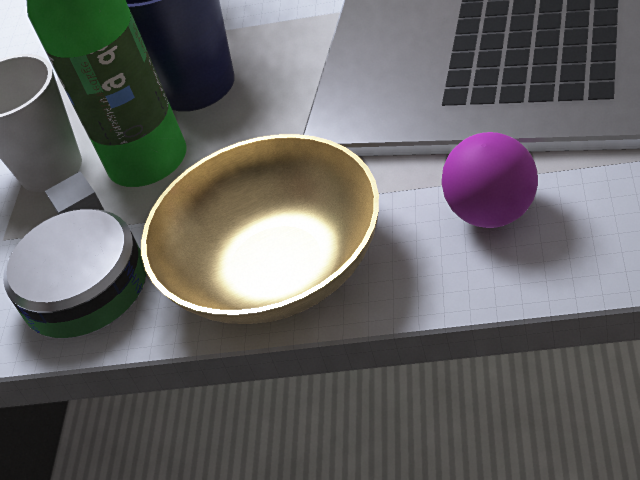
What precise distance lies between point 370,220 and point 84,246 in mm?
181

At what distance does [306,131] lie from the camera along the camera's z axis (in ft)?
2.472

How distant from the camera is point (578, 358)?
1.338 metres

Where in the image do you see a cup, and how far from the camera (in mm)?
[35, 124], 745 mm

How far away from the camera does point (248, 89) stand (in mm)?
820

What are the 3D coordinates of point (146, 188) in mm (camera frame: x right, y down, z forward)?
(-120, -36, 770)

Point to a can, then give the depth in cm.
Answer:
[75,273], 67.7 cm

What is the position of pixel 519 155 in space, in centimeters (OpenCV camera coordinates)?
(11.5, -4.9, 63.9)

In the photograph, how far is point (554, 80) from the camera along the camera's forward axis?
730 mm

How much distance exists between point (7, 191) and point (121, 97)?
0.464 ft

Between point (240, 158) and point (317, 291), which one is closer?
point (317, 291)

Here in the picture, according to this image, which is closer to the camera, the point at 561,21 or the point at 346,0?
the point at 561,21

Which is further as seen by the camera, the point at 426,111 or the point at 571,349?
the point at 571,349

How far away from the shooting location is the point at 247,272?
2.256 feet

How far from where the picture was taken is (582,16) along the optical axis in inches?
30.25

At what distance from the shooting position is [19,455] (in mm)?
1323

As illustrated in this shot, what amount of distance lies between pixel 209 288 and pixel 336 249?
0.082 m

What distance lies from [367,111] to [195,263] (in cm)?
16.1

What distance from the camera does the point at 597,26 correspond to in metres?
0.759
